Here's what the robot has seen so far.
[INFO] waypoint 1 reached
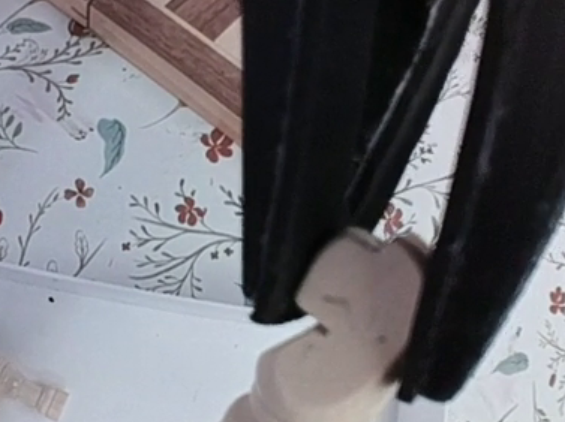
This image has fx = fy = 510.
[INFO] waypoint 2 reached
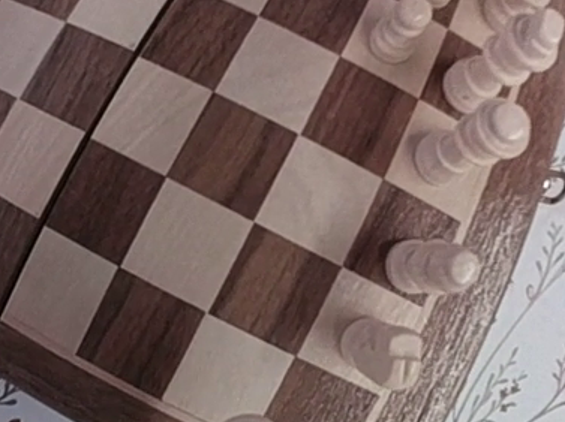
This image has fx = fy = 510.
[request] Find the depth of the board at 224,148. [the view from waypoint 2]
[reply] 15.4cm
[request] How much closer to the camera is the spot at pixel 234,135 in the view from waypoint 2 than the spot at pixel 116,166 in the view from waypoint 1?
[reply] 6.5cm
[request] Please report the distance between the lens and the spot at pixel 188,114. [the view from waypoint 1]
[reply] 23.8cm
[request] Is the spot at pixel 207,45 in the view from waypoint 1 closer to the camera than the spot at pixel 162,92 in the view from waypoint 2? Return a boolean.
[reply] false
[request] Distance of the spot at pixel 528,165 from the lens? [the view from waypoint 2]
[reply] 16.5cm
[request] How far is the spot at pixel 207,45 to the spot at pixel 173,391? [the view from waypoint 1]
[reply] 15.3cm
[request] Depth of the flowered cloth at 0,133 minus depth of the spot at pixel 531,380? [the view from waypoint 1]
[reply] -6.0cm
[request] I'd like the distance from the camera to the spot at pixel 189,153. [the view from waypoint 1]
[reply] 23.3cm
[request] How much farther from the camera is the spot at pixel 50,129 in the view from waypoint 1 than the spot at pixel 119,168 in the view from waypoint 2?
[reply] 6.4cm
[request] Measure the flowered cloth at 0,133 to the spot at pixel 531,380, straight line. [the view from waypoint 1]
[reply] 31.1cm
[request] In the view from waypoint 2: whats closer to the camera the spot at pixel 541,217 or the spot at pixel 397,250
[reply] the spot at pixel 397,250
